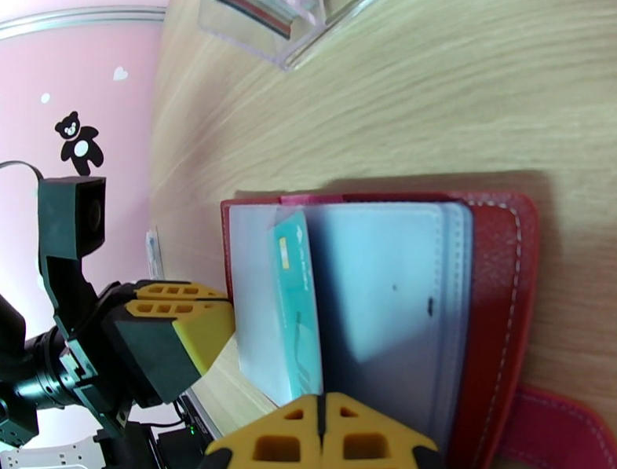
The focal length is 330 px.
- Judging from the image, how far is the spot at column 461, row 208 from the spot at column 305, row 30, in mm? Leave out the unit.
= 88
- I need to know which of the spot at column 405, row 163 and the spot at column 305, row 30 is farther from the camera.
= spot at column 305, row 30
- Tell me how far into the scene the spot at column 236, row 192 sits, measured from the camera. Answer in mm. Leave out the unit.
= 180
- From the camera, how far is the spot at column 140, row 56, in mm? Leave out the unit.
= 555
- How much is the distance from the spot at column 140, row 56 to the spot at column 433, row 42, in mm? Leave out the unit.
= 709
- is the spot at column 388, row 288 further away than 200 millimeters from cam
Answer yes or no.
= no
